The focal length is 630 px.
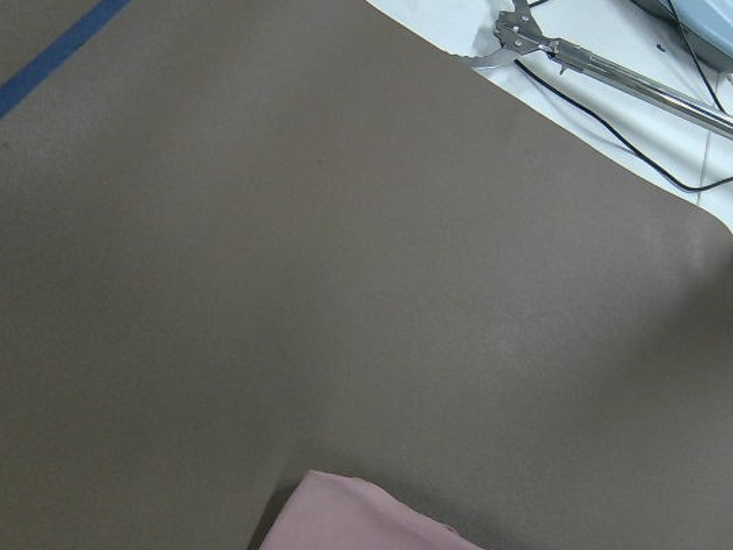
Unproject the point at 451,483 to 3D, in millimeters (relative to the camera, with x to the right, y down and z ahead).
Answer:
(35, 87, 259)

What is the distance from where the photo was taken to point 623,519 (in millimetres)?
279

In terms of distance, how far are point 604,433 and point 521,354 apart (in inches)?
2.14

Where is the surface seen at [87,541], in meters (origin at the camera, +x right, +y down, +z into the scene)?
(-0.092, 0.088, 0.208)

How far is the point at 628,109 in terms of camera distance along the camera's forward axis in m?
0.58

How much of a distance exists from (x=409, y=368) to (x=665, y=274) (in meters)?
0.17

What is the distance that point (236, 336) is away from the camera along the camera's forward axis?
256 mm

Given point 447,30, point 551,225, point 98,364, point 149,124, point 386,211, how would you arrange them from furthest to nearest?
point 447,30, point 551,225, point 386,211, point 149,124, point 98,364

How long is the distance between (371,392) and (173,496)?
0.09m

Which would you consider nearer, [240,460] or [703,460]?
[240,460]

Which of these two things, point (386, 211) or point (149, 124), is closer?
point (149, 124)

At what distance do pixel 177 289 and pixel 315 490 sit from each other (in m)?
0.10

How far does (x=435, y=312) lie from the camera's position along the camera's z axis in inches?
11.52

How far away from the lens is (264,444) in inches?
9.50

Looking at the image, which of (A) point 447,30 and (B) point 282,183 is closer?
(B) point 282,183

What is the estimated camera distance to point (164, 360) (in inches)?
9.53

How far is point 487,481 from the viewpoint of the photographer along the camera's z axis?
0.871 ft

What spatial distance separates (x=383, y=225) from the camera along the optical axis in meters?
0.30

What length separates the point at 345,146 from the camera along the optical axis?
316 mm

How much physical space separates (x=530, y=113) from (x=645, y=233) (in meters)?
0.10

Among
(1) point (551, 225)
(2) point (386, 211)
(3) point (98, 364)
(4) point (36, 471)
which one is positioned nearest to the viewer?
(4) point (36, 471)

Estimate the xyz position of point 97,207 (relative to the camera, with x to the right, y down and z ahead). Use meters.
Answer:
(-0.108, -0.027, 0.259)
